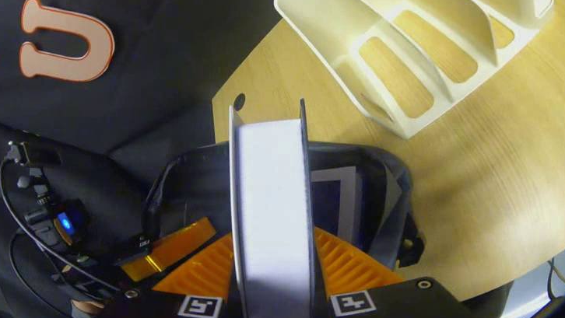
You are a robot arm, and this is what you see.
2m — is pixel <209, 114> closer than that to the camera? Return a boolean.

True

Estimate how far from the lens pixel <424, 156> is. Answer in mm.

283

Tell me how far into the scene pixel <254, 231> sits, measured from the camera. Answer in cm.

11.2

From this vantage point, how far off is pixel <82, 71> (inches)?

19.3

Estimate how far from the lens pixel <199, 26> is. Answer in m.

0.517

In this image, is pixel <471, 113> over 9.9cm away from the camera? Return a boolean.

True

